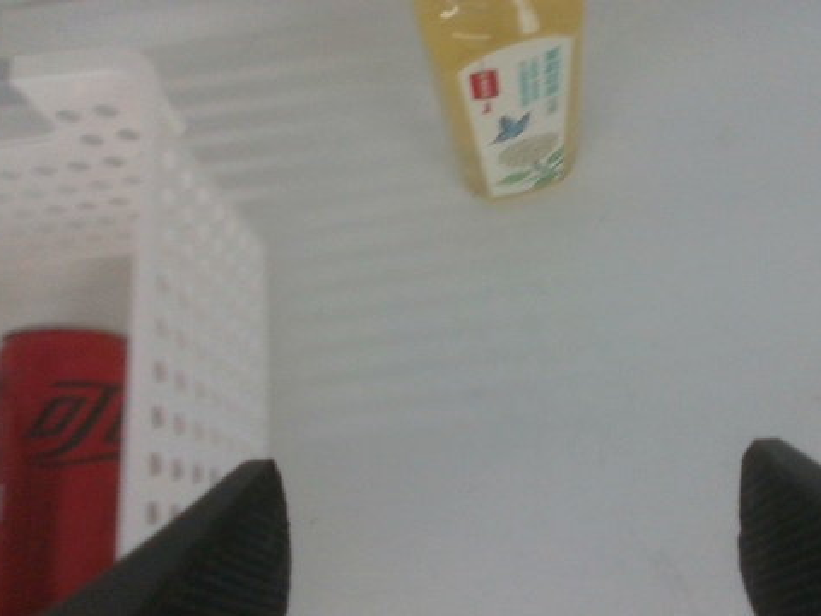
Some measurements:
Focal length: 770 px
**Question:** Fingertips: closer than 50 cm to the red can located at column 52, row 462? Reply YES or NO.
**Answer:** YES.

